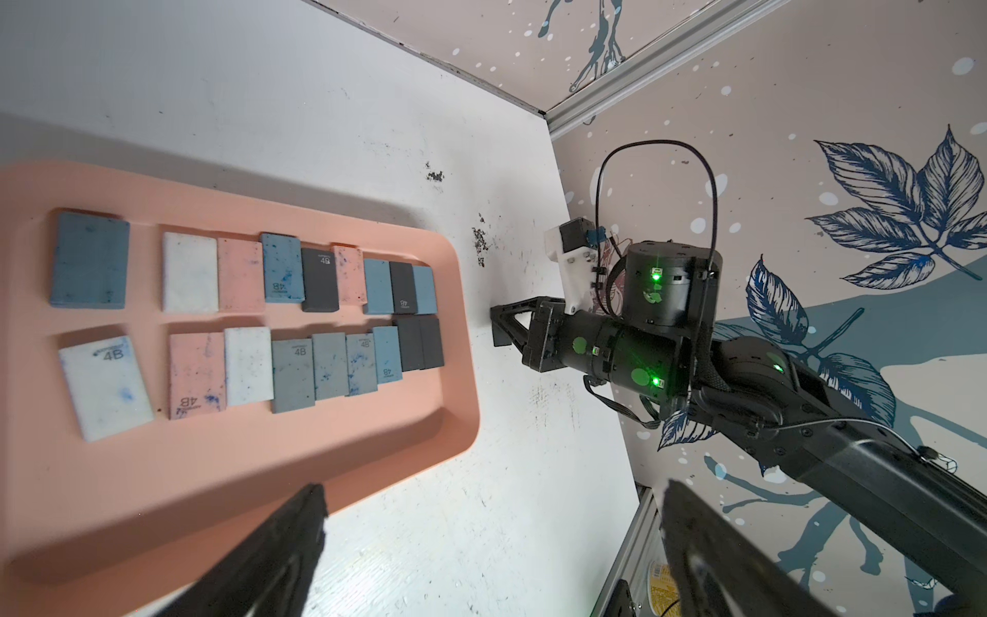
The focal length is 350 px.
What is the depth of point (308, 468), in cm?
24.2
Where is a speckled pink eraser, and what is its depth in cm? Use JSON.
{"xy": [197, 352], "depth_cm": 20.1}
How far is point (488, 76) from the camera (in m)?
0.55
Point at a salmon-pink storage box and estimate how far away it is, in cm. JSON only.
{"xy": [125, 510], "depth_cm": 17.6}
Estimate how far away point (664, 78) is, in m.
0.59
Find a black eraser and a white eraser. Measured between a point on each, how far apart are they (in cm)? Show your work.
Black eraser: at (316, 260), depth ≈ 26.2 cm
White eraser: at (111, 403), depth ≈ 17.2 cm
Difference in the image plane ≈ 9.6 cm
Depth difference = 26.2 − 17.2 = 9.0 cm
Distance = √(difference in the image plane² + depth difference²) = √(9.6² + 9.0²) = 13.2 cm
